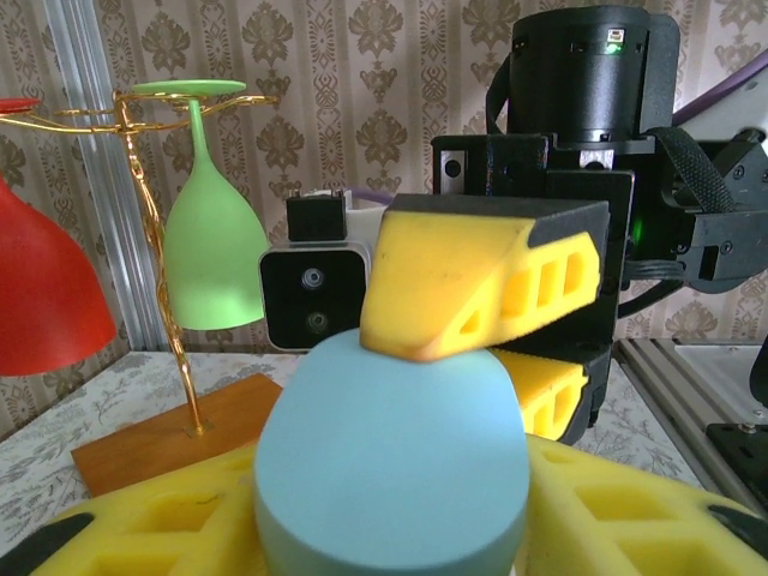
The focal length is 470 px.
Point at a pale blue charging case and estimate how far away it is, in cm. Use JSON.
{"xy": [393, 471], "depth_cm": 6.3}
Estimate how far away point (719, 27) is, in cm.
53.6
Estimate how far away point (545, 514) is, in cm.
6.5
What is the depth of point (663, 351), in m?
0.63
